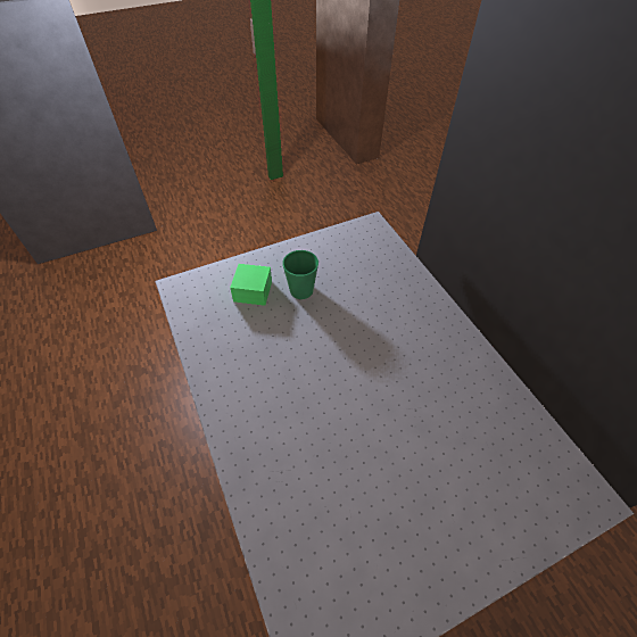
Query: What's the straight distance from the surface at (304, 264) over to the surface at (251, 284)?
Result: 13.4 cm.
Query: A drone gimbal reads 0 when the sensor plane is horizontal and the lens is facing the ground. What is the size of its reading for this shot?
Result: 37°.
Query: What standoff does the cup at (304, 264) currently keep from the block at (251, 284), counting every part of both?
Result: 4.2 cm.
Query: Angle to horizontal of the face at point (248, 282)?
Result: 0°.
